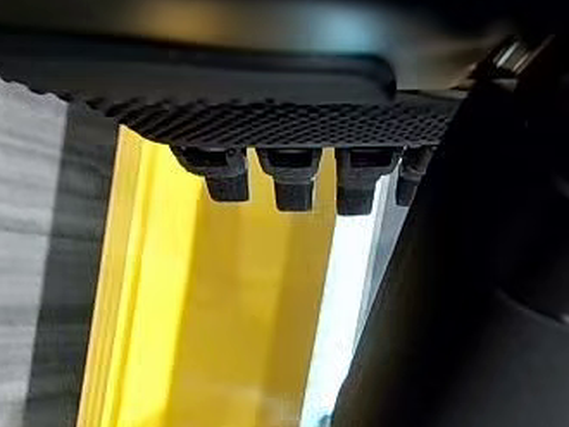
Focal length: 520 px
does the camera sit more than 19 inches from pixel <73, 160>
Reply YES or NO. YES
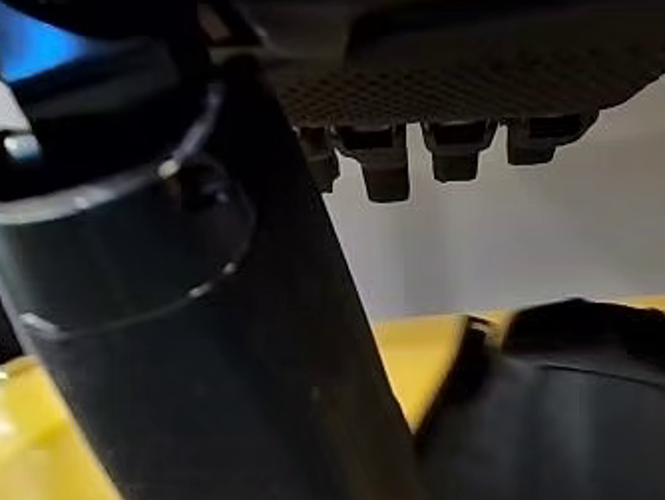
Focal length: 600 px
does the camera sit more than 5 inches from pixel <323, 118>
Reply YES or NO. NO
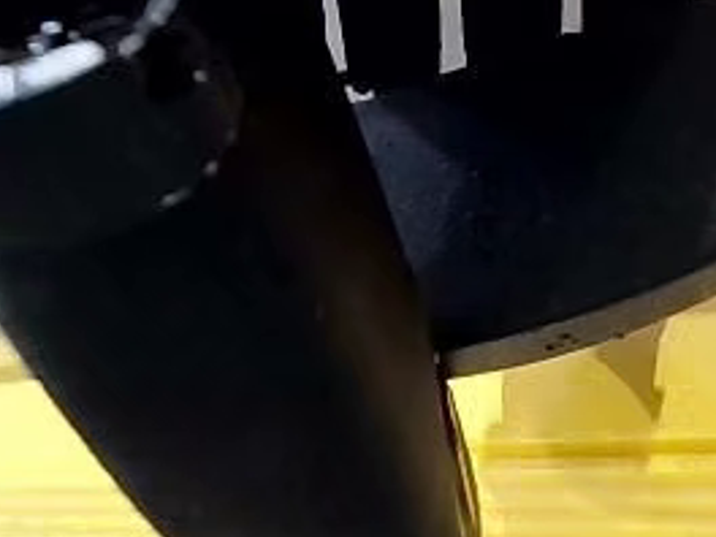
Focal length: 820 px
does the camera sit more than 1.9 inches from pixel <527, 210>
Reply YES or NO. YES
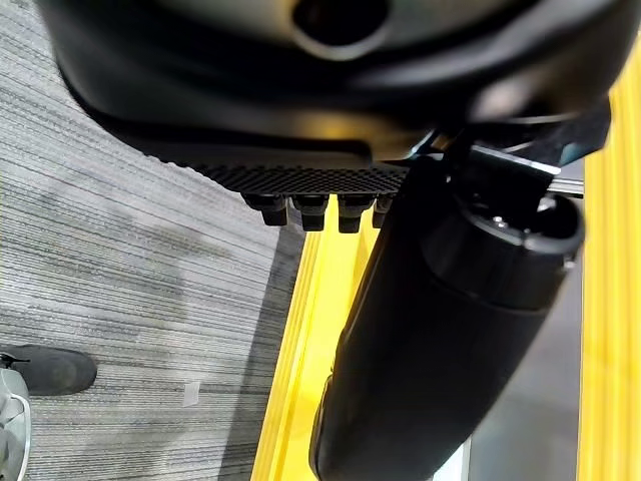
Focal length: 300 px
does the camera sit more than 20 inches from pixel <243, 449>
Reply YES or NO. YES
